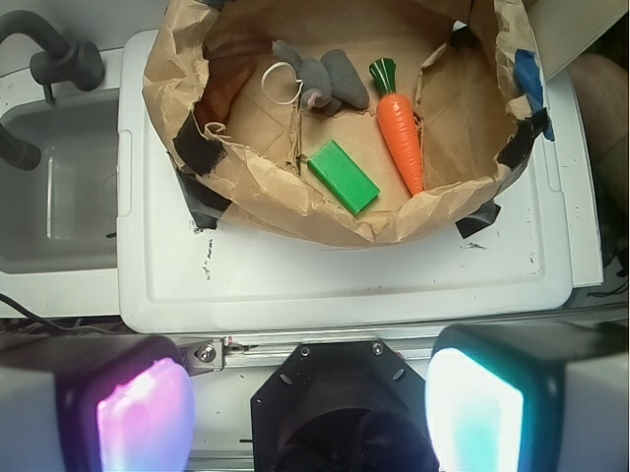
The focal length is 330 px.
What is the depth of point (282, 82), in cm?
30.0
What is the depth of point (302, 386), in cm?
25.8
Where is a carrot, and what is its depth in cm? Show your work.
Pixel: (403, 136)
Edges: (380, 132), (415, 121)
Apparent size = √((415 − 380)² + (132 − 121)²) = 37 px
Actual size ≈ 2.9 cm
Depth = focal length × actual size / apparent size = 330 × 2.9 / 37 = 25.9 cm
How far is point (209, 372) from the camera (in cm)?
29.2
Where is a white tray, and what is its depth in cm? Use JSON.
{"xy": [334, 281], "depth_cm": 28.8}
